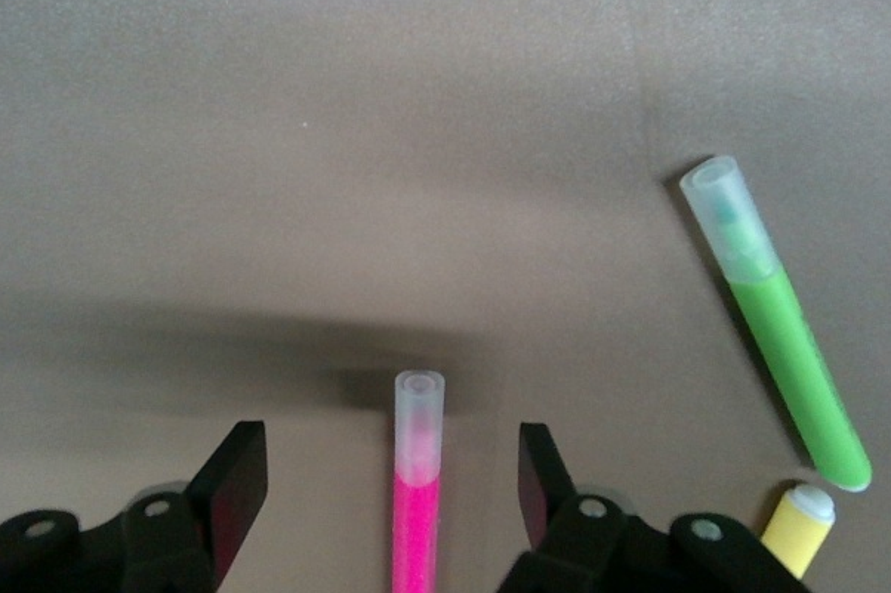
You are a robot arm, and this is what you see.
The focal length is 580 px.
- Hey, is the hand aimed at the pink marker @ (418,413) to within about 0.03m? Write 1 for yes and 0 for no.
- 1
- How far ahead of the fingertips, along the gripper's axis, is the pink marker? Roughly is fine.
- 0.02m
